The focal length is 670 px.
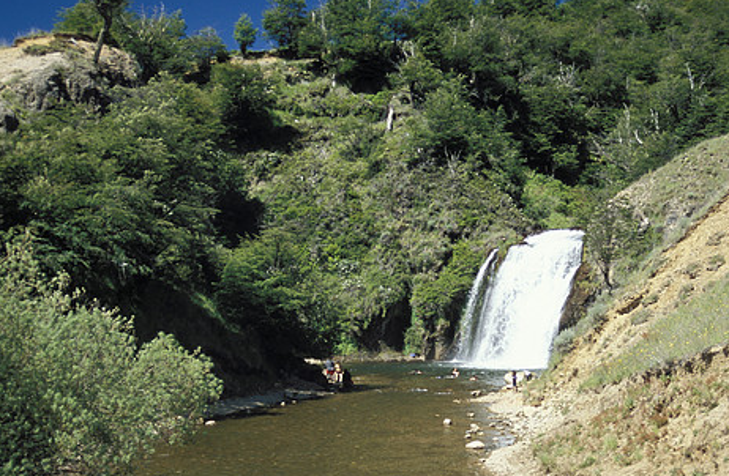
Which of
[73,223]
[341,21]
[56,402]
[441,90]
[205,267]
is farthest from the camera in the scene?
[341,21]

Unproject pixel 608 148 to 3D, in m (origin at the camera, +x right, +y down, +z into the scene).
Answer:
(24.46, -8.92, 66.66)

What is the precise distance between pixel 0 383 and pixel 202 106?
1861 inches

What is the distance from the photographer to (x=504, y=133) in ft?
212

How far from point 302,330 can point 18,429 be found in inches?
970

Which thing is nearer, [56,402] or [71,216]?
[56,402]

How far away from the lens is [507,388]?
28264mm

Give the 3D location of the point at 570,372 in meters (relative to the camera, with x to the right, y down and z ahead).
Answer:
(6.98, 4.57, 22.28)

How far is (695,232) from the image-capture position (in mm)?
23532

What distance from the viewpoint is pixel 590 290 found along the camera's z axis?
37012 millimetres

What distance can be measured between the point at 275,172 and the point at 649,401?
53.2 m

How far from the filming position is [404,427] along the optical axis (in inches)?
870

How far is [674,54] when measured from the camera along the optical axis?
70394 mm

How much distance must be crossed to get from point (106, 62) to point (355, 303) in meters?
26.7

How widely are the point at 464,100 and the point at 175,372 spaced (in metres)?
57.3

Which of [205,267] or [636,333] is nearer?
[636,333]

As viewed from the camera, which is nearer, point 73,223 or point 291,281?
point 73,223

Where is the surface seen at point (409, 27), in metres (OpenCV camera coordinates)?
(5.31, -24.58, 79.02)

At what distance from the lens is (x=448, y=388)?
3133 centimetres

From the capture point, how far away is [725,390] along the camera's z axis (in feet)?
41.0

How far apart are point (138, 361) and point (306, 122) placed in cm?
5916

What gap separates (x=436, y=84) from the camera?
67.4 meters

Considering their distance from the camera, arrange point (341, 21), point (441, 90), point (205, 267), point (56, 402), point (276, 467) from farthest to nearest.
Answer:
1. point (341, 21)
2. point (441, 90)
3. point (205, 267)
4. point (276, 467)
5. point (56, 402)
